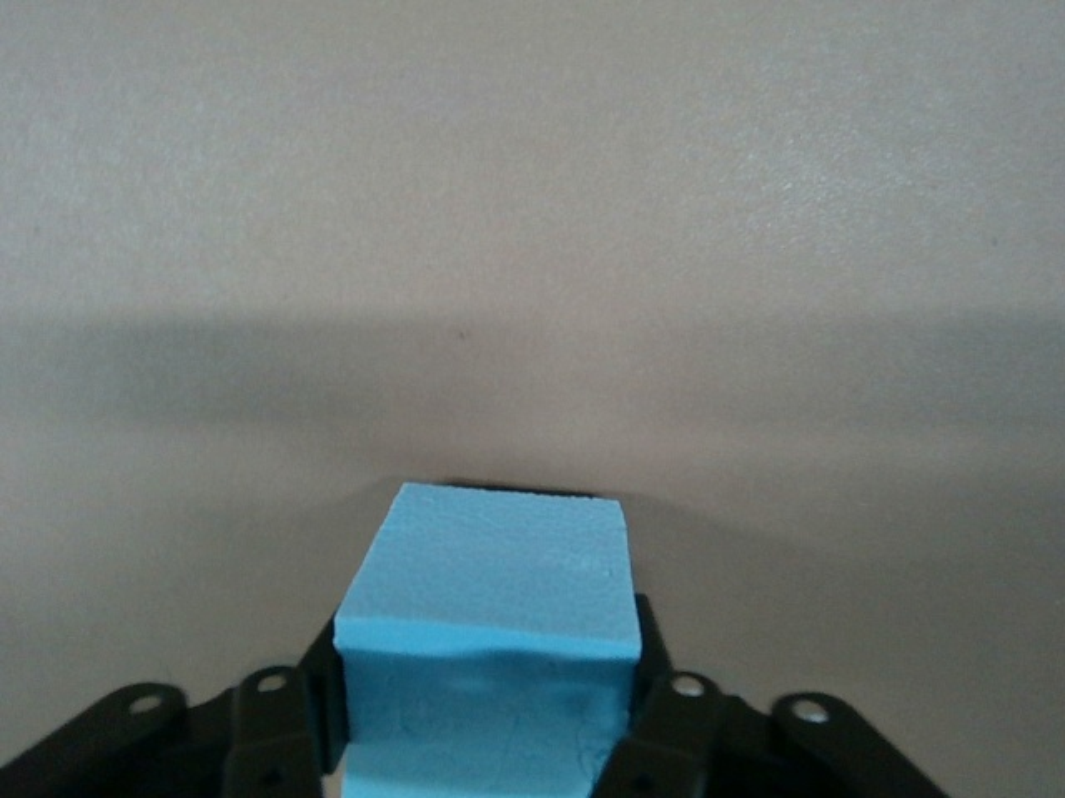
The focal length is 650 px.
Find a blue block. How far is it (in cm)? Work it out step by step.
Location: (486, 640)
Endpoints: (335, 640), (639, 640)
Apparent size = 639 - 335 = 304 px
True size ~ 5.9 cm
Depth = focal length * true size / apparent size = 650 * 5.9 / 304 = 12.6 cm
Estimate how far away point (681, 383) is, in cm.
16.5
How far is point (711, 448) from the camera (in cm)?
16.9
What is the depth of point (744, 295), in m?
0.16
